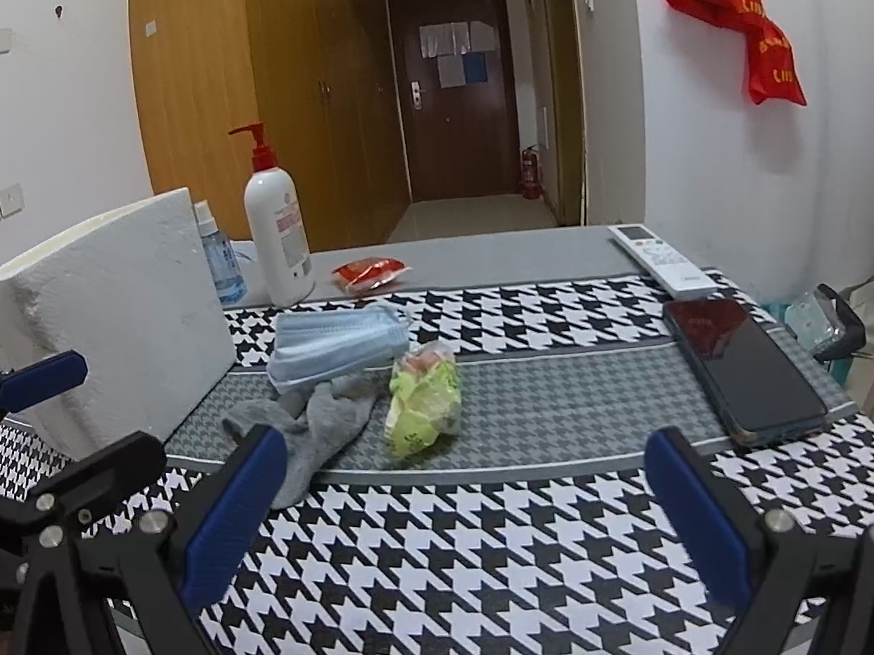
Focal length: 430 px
hey, quick one: if someone slid the crumpled green packet at <425, 400> over to the red packet at <368, 273>, would it be getting closer to the camera or farther from it?
Answer: Farther
Imagine someone sliding the phone over to the grey sock. Right or left, in the image?
Answer: Left
In terms of the image's left and right, which way does the houndstooth cloth at <464, 563> go to reach the pump bottle?
Answer: Left
The pump bottle is the goal; which way does the blue face mask move relative to the camera: farther or closer?
Answer: Farther
From the remote at <664, 259> to the white foam box at <112, 310>: what is the 3D move in camera-relative left/right, up/down and forward/back? I need it in inches. Round it.
Answer: Left 17in, down 2in, back 7in
in the frame, does the red packet at <368, 273> sit left or right of the white foam box at <112, 310>?
Answer: Right
In the camera image, is the grey sock up or down from the red packet at <368, 273>?
Answer: Down
